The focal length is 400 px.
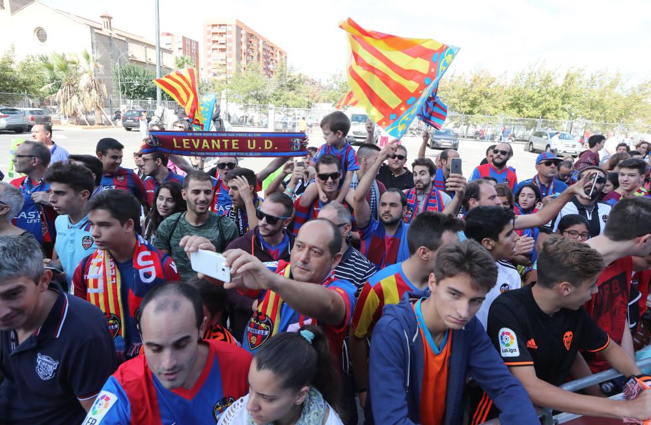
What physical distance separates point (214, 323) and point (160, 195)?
2264 mm

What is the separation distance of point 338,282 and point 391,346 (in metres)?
0.58

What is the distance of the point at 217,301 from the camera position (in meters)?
2.61

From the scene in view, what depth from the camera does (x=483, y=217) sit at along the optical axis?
2908 millimetres

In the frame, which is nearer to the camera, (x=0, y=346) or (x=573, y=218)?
(x=0, y=346)

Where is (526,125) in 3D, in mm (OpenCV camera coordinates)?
(18074, -7854, 35594)

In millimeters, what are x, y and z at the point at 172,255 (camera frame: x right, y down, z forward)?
(-1459, 406, 3775)

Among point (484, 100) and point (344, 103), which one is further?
point (484, 100)

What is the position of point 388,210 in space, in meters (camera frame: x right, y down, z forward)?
(0.62, -0.02, 3.92)

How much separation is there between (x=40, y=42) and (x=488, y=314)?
216 feet

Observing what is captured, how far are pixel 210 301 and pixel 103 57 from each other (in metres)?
64.8

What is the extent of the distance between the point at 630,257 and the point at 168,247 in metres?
3.84

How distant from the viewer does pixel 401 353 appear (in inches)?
71.1

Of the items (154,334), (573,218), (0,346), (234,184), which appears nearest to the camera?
(154,334)

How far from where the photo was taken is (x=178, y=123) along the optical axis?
31.0 feet

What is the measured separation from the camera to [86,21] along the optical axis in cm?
5450

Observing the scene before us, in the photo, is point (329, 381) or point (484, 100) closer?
point (329, 381)

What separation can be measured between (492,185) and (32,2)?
65.3m

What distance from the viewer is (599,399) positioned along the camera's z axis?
1926 mm

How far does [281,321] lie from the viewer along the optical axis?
2.36 metres

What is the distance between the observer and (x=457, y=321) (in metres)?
1.82

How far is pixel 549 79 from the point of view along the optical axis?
128 ft

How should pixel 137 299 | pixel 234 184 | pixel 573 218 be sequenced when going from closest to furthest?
pixel 137 299 → pixel 573 218 → pixel 234 184
